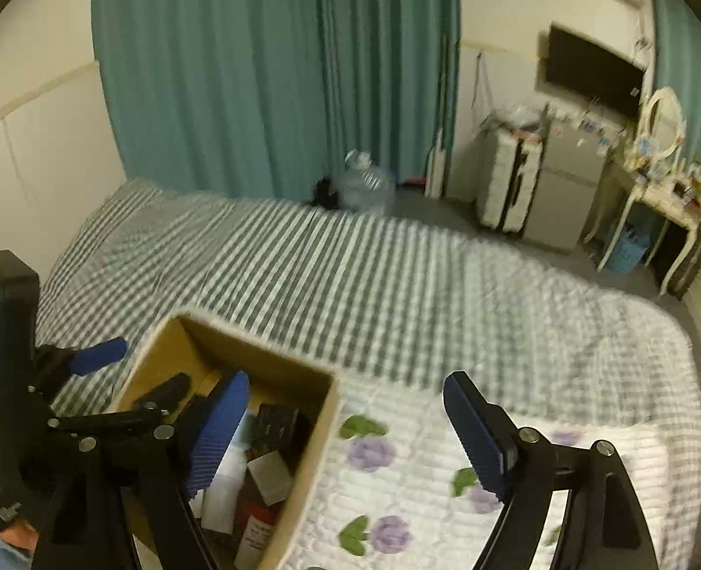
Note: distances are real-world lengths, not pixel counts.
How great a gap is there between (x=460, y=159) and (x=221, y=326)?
203.8cm

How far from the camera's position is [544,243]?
62.57 inches

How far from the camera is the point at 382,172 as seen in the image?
1543 mm

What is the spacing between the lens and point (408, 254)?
0.440 meters

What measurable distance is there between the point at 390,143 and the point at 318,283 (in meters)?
1.909

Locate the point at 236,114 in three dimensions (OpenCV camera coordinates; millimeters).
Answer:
(-513, -779, 1122)

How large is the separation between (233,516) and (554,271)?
1.876ft

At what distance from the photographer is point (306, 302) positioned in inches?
15.71

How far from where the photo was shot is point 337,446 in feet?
0.933

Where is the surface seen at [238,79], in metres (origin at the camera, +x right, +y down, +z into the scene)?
(-0.501, -0.933, 1.042)

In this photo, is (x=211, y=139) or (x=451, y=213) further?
(x=451, y=213)

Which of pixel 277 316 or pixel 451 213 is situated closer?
pixel 277 316

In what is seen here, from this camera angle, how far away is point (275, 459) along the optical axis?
255 mm

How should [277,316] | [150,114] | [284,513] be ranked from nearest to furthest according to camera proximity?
[284,513]
[277,316]
[150,114]

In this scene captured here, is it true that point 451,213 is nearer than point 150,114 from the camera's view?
No

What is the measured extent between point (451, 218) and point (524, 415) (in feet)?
5.833

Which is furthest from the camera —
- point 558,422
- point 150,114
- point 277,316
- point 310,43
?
point 310,43

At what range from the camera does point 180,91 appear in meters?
0.819

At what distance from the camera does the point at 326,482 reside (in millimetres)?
261

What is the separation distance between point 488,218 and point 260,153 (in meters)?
1.339

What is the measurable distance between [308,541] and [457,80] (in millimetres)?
2146

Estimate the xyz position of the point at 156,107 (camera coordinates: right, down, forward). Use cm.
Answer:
(-69.2, -64.4, 75.4)

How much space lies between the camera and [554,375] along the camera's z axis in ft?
1.002
